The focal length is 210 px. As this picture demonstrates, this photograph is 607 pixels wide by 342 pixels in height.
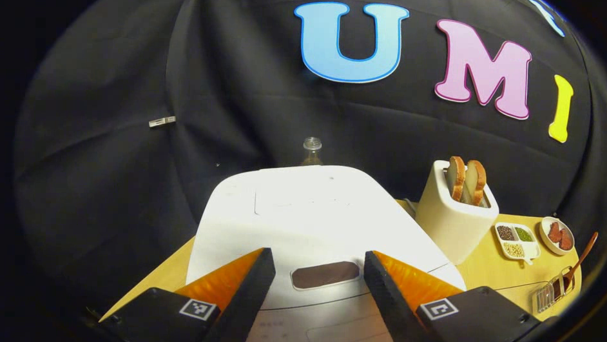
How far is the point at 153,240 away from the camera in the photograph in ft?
2.067

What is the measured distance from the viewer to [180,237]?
2.501 feet

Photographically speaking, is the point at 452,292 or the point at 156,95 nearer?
the point at 452,292

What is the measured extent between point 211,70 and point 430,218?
30.52 inches

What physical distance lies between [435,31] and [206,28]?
2.350 ft

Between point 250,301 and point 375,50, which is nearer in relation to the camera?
point 250,301

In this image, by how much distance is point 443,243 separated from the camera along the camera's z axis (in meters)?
0.299

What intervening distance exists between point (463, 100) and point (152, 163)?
1.028 meters

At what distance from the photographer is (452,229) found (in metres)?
0.277

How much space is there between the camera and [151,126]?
22.42 inches

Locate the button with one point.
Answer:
[326, 275]

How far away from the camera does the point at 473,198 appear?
0.918 feet

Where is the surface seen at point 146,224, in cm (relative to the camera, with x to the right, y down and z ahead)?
(-61.3, 23.3, 60.6)

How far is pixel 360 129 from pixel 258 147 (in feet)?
1.111

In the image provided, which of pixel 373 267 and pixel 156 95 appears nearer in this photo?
pixel 373 267

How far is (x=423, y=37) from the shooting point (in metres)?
0.363

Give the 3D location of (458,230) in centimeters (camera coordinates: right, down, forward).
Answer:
(26.6, 11.8, 26.9)

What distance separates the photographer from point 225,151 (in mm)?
719
